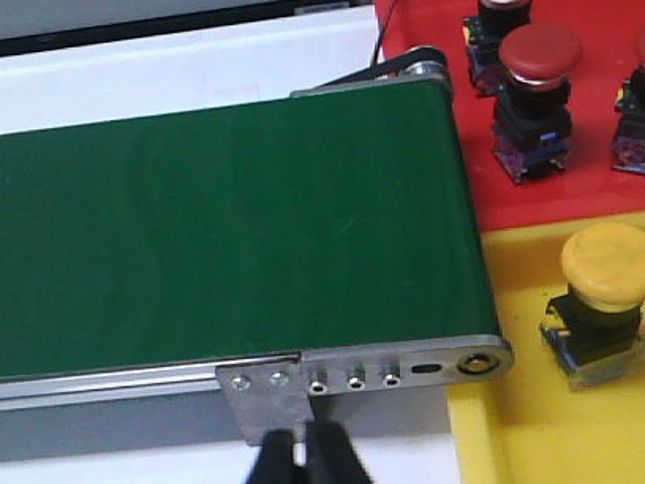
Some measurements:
I want to know how far the spot at pixel 465,445 is from the camera. (in metres) A rough figure will do. Answer: 0.31 m
How much is the distance from the spot at pixel 0,94 to the spot at pixel 471,298 in metres? A rough figure will do. Answer: 0.38 m
Which has the larger distance to the camera, the spot at pixel 446,228 or the spot at pixel 566,87? Answer: the spot at pixel 566,87
From the camera, how far is the spot at pixel 51,239 in metres? A rough figure will do. Answer: 0.35 m
How far does the spot at pixel 471,298 lie from the point of view of this shot in metres? A rough figure will do. Answer: 0.30 m
